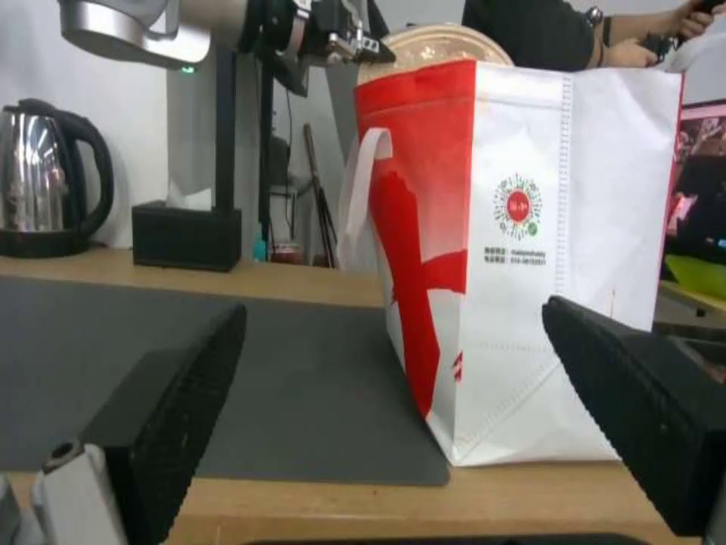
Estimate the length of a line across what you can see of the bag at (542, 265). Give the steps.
Actual size ≈ 30.4 cm
Opposite edges: (339, 241), (657, 280)
Size in the image = √((657 - 339)² + (280 - 241)²) = 320 px
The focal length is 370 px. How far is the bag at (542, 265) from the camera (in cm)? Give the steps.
Distance from the camera = focal length × actual size / size in the image = 370 × 30.4 / 320 = 35.1 cm
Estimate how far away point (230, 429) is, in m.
0.362
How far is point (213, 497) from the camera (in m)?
0.290
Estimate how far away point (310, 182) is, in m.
3.011
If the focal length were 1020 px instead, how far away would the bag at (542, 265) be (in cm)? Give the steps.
Distance from the camera = focal length × actual size / size in the image = 1020 × 30.4 / 320 = 96.9 cm
